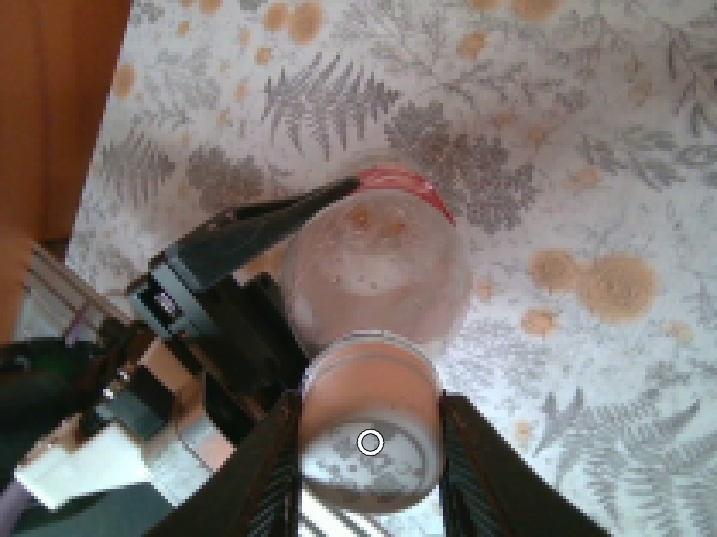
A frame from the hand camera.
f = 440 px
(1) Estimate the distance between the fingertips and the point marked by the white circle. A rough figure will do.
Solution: ~1 cm.
